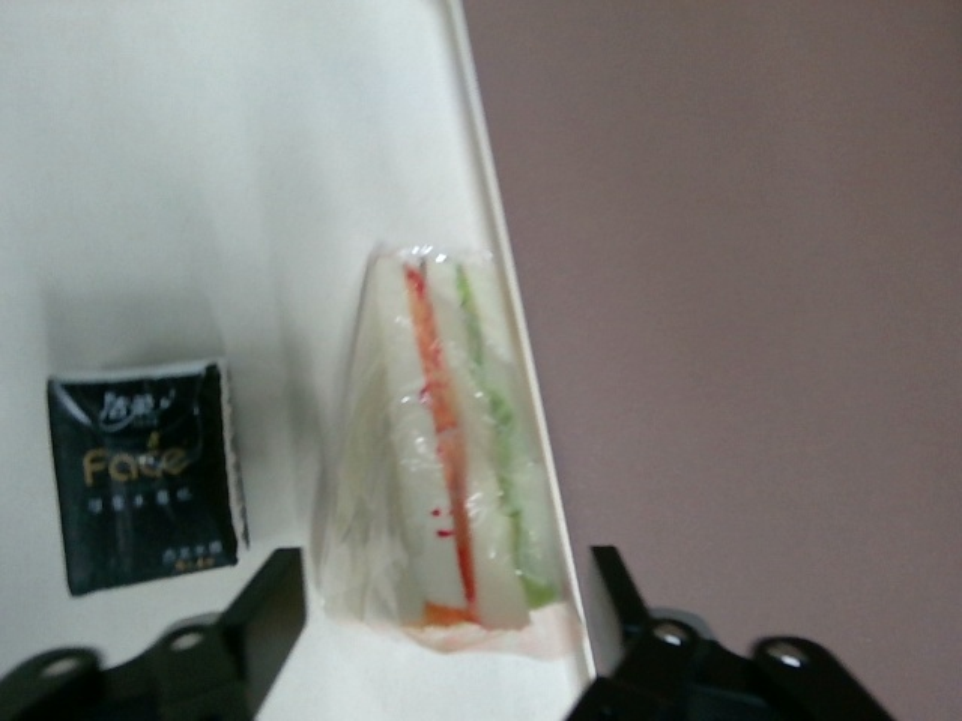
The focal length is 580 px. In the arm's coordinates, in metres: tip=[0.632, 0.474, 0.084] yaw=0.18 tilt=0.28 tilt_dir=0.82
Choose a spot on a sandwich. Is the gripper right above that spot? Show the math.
Sandwich: pixel (444, 481)
Where the gripper would land: (431, 521)
Error right in the image: about 0.005 m
Error up in the image: about 0.012 m
Image right, in the arm's axes = (cos(yaw), sin(yaw)) = (cos(0.18), sin(0.18)) = (0.984, 0.179)
Image up, in the arm's axes = (-sin(yaw), cos(yaw)) = (-0.179, 0.984)
Move = error right * image right + error up * image up = 0.005 * (0.984, 0.179) + 0.012 * (-0.179, 0.984) = (0.003, 0.013) m
Goal = tip + move = (0.632, 0.474) + (0.003, 0.013) = (0.635, 0.487) m
Distance to move = sqrt(0.003^2 + 0.013^2) = 0.013 m
Lined up (within 0.02 m)? 0.013 < 0.02, so yes
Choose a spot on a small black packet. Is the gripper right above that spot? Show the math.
Small black packet: pixel (143, 473)
Where the gripper would land: (431, 521)
Error right in the image: about -0.095 m
Error up in the image: about 0.019 m
Image right, in the arm's axes = (cos(yaw), sin(yaw)) = (cos(0.18), sin(0.18)) = (0.984, 0.179)
Image up, in the arm's axes = (-sin(yaw), cos(yaw)) = (-0.179, 0.984)
Move = error right * image right + error up * image up = -0.095 * (0.984, 0.179) + 0.019 * (-0.179, 0.984) = (-0.097, 0.002) m
Goal = tip + move = (0.632, 0.474) + (-0.097, 0.002) = (0.535, 0.476) m
Distance to move = sqrt((-0.097)^2 + 0.002^2) = 0.097 m
Lined up (within 0.02 m)? 0.097 >= 0.02, so no
